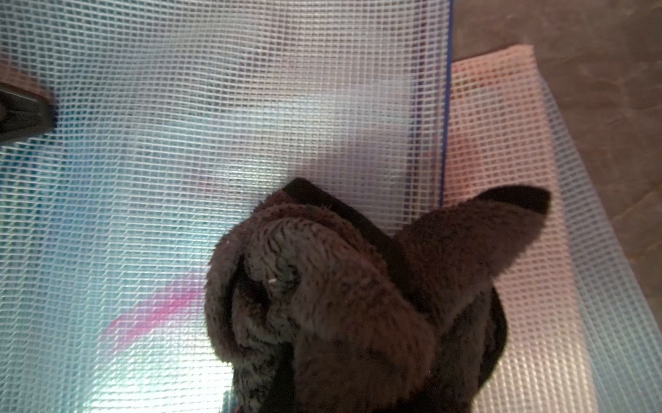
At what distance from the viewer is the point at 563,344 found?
4.08 inches

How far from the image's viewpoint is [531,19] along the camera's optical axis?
0.11 m

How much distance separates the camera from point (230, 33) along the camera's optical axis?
114mm

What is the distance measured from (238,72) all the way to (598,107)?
169 millimetres

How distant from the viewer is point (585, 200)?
0.11m

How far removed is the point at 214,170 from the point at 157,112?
1.55 inches

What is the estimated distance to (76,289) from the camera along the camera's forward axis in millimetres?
109

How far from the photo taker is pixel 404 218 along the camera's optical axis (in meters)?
0.11

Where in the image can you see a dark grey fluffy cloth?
(340, 303)

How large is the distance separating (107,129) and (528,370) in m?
0.22

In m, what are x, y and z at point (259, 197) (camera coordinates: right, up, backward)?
(-0.031, 0.003, -0.108)

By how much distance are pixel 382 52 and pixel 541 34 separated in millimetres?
76

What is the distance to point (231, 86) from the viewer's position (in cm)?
11.2

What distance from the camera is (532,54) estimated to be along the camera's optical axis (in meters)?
0.11

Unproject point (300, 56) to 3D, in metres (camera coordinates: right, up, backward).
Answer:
(-0.013, 0.066, -0.112)
